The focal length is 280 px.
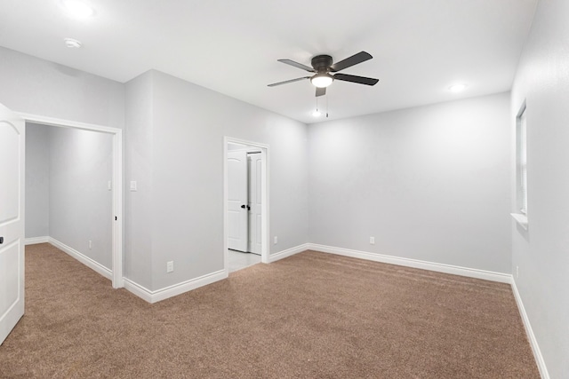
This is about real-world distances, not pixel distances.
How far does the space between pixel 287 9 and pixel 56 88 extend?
104 inches

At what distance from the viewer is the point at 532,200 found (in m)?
2.23

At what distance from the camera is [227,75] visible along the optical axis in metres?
3.34

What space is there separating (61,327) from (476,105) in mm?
5671

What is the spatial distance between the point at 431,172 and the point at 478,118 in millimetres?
977

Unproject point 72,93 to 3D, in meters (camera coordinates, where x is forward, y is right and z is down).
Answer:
(3.08, -2.36, -1.07)

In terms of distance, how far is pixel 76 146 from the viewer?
16.4 feet

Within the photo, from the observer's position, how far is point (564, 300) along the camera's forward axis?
147 centimetres

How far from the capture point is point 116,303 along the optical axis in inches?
123

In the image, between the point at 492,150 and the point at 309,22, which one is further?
the point at 492,150

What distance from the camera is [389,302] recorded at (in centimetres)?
320

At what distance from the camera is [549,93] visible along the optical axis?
5.77 ft

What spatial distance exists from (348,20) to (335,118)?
3.15 m

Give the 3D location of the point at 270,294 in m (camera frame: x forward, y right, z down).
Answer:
(3.44, -0.17, 1.30)

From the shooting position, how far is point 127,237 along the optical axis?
11.5ft

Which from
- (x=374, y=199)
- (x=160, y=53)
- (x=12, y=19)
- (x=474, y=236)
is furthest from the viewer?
(x=374, y=199)

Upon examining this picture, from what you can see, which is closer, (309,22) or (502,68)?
(309,22)

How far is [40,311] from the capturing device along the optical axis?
9.50ft

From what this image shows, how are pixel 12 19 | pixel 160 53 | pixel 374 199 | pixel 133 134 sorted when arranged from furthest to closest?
pixel 374 199, pixel 133 134, pixel 160 53, pixel 12 19

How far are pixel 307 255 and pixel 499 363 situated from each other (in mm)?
3471

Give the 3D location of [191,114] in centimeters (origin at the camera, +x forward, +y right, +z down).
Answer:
(358, -120, -98)

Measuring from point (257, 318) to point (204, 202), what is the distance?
1.67 m

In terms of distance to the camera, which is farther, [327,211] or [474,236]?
[327,211]
